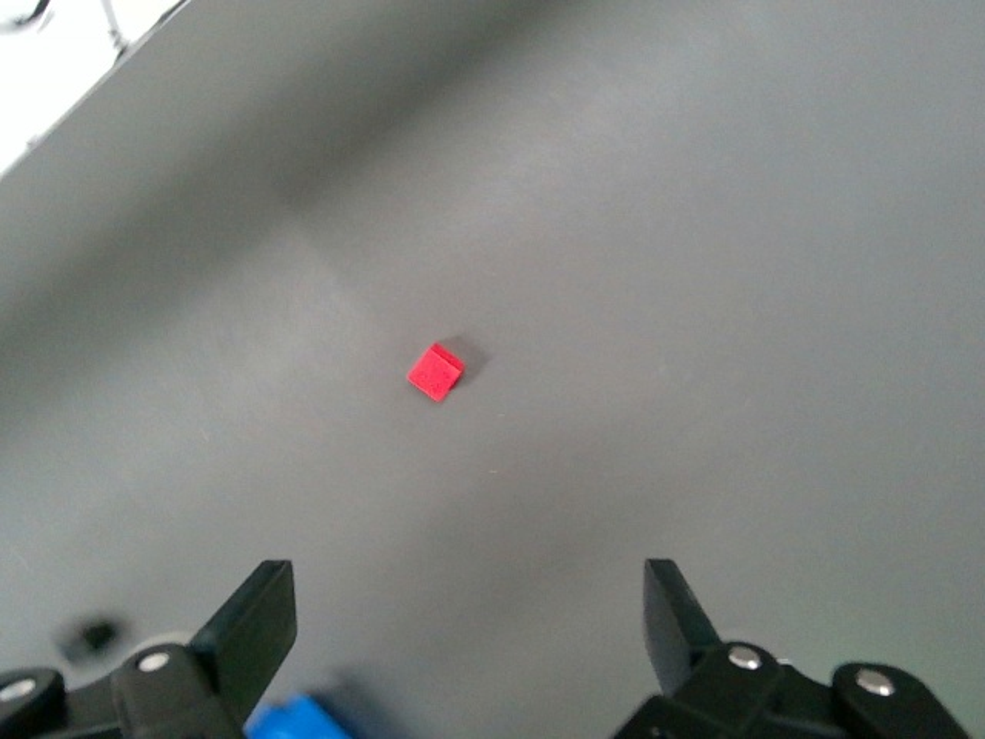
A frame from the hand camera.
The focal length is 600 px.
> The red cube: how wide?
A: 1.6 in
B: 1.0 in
A
